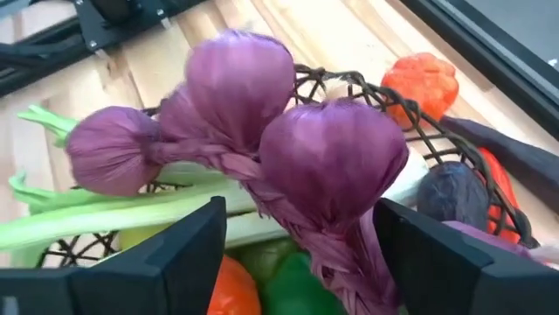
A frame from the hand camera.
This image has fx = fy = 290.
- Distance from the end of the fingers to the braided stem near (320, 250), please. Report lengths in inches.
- 0.7in.
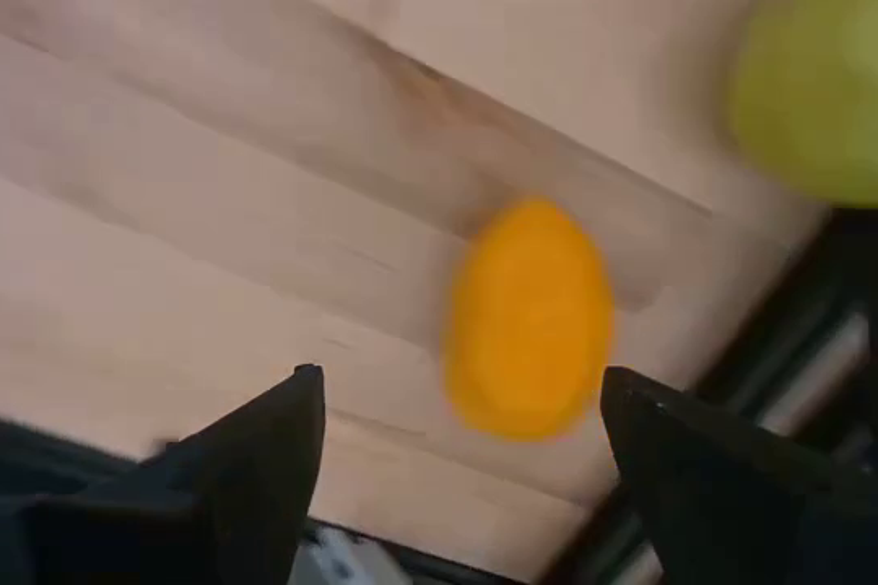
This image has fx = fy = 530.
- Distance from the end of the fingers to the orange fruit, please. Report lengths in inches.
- 2.1in.
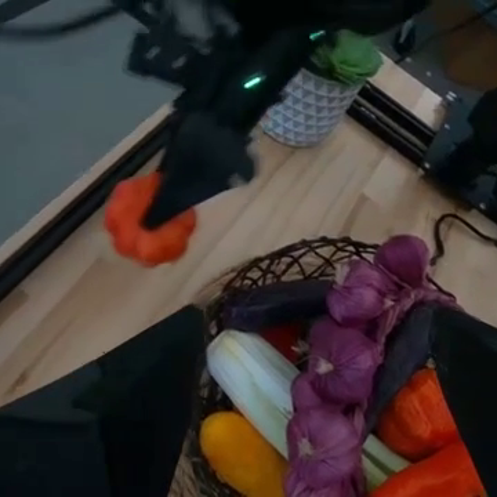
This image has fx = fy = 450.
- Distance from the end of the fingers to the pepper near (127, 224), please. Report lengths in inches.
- 11.0in.
